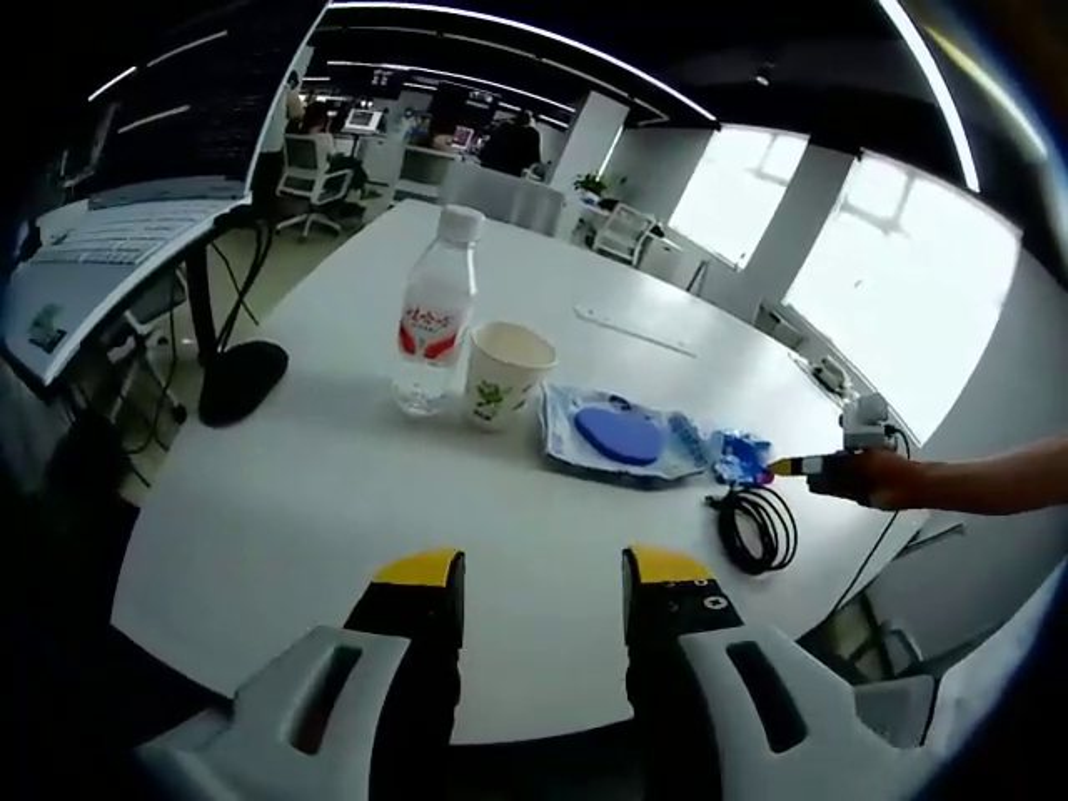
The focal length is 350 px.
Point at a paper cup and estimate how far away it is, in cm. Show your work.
Location: (503, 346)
Endpoints: (502, 428), (517, 326)
Apparent size = sqrt((517 - 502)**2 + (428 - 326)**2) = 103 px
True size ~ 9.3 cm
Distance = focal length * true size / apparent size = 350 * 9.3 / 103 = 31.6 cm
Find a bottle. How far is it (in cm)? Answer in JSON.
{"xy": [439, 296], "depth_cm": 22.9}
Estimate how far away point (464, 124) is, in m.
2.496
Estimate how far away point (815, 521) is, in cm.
40.7
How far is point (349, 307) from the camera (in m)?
0.382
